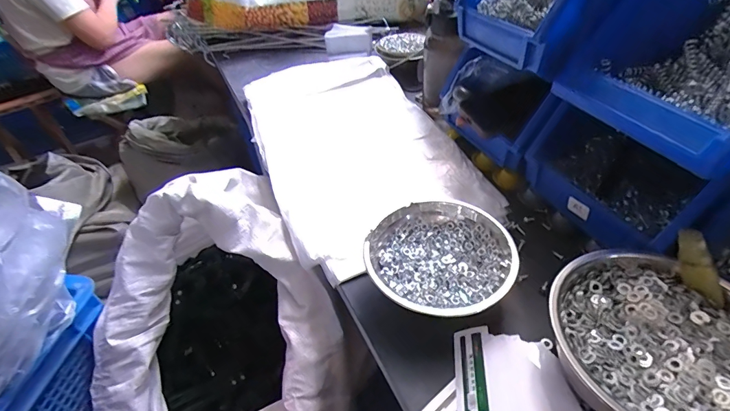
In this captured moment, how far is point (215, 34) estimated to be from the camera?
1.122 m

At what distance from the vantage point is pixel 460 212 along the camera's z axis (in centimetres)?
50.0

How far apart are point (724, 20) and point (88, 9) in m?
1.572

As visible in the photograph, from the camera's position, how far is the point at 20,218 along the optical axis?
1.333 ft

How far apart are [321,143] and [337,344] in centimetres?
38.7

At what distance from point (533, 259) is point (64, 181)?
1394 millimetres

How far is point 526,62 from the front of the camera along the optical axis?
0.471 meters

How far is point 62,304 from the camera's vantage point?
53.5cm

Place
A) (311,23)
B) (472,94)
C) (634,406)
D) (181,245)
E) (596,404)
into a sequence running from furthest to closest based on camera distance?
1. (311,23)
2. (181,245)
3. (472,94)
4. (596,404)
5. (634,406)

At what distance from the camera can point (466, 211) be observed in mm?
498

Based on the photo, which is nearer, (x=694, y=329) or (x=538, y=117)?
(x=694, y=329)

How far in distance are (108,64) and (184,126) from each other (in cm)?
31.0

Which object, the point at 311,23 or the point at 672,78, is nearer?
the point at 672,78

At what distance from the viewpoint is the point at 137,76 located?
1480 millimetres

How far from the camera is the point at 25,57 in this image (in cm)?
130.4

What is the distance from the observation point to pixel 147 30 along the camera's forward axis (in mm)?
1522

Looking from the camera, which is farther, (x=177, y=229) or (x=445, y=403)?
(x=177, y=229)

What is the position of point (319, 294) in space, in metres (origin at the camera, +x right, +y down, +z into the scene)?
(-0.063, 0.123, 0.533)

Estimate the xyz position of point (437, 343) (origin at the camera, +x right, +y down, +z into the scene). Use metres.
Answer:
(0.078, 0.149, 0.416)

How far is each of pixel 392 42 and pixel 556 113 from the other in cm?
49.5

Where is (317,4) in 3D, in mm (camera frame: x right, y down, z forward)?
(-128, -537, 1030)

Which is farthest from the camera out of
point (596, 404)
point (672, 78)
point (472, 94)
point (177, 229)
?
point (472, 94)

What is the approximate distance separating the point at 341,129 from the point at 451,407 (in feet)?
1.721
